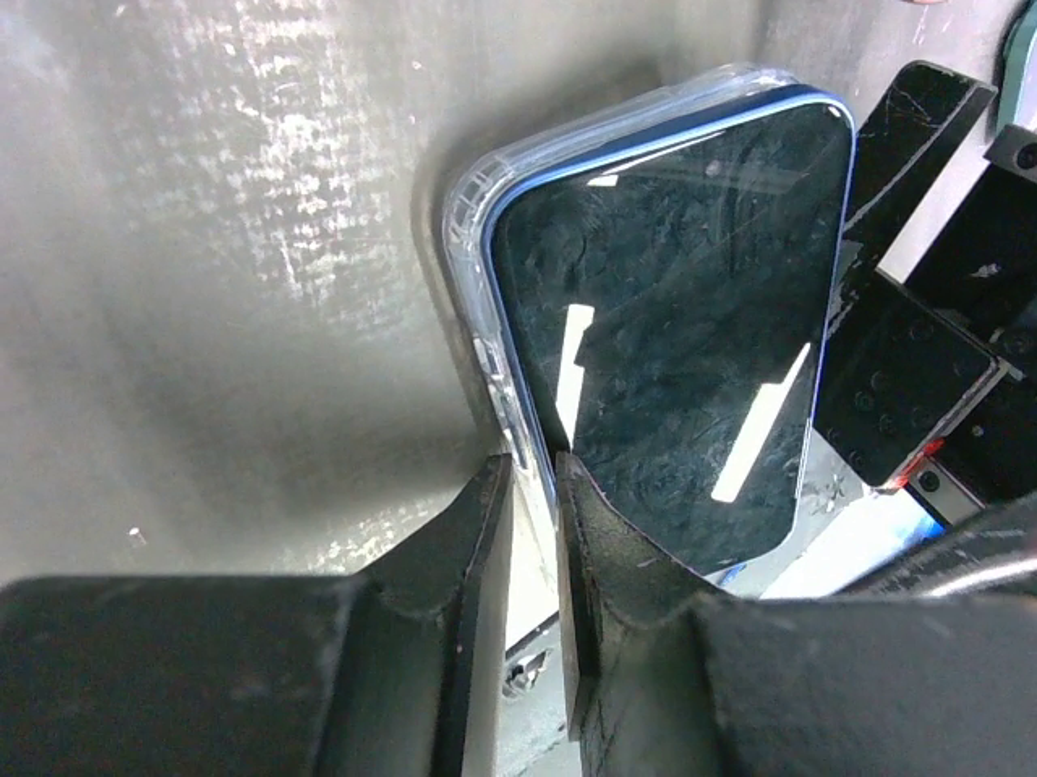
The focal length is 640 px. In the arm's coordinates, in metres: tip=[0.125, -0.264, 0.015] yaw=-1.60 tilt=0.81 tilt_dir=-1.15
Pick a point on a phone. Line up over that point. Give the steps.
Phone: pixel (660, 259)
Going straight down, the gripper lands at: (531, 470)
Error right in the picture ≈ 0.022 m
Error up in the picture ≈ 0.051 m
Picture right, in the arm's axes = (cos(yaw), sin(yaw)) = (cos(-1.60), sin(-1.60)) = (-0.029, -1.000)
Picture up, in the arm's axes = (-sin(yaw), cos(yaw)) = (1.000, -0.029)
Move = error right · picture right + error up · picture up = 0.022 · (-0.029, -1.000) + 0.051 · (1.000, -0.029) = (0.050, -0.023) m
Goal = tip + move = (0.125, -0.264) + (0.050, -0.023) = (0.175, -0.287) m
Length of the move = √(0.050² + (-0.023)²) = 0.055 m
Already lined up (within 0.02 m)? 0.055 ≥ 0.02, so no
